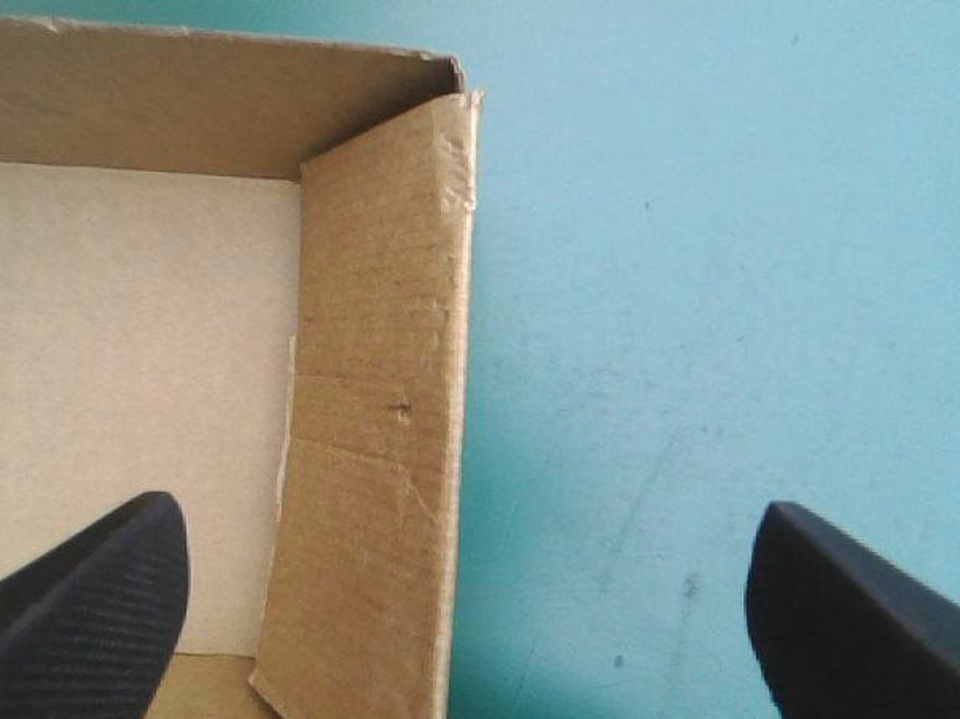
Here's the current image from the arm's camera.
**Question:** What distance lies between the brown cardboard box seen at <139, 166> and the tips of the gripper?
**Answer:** Distance is 22.8 cm.

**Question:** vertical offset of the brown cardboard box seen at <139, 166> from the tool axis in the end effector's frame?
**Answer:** Move the gripper 3.2 cm up.

